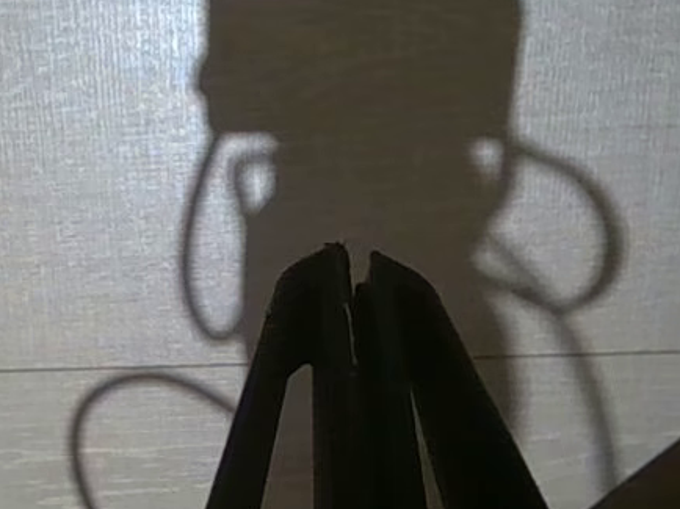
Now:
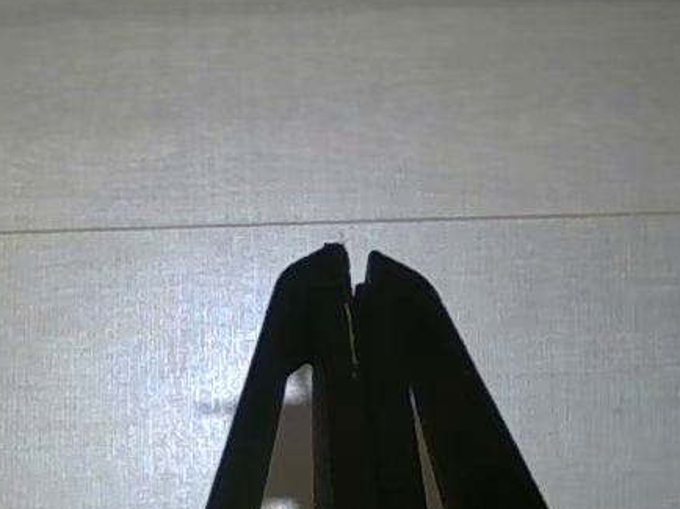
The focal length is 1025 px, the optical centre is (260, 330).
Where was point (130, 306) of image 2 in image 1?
[70, 35]
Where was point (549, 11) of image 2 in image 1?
out of view
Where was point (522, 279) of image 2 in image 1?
out of view
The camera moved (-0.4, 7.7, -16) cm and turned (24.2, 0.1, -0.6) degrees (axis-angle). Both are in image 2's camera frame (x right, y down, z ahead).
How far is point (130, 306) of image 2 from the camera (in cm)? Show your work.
Same point in image 1: (70, 35)
Lens distortion: small
Corrected for the turn = (70, 35) rotated by (-24.2, -0.1, 0.6) degrees = (75, 475)
Parallax in y = 475 - 306 = 169 px
Pixels from centre = 475 - 330 = 145 px
Depth = (focal length * move down - pixels from centre * move ahead) / parallax = (1025 * 7.7 - 145 * (-16)) / 169 = (7892.5 - (-2320)) / 169 = 10212.5 / 169 = 60.4 cm
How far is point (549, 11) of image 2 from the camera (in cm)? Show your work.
Same point in image 1: out of view, so can't triangulate
Depth ≈ 60.7 cm
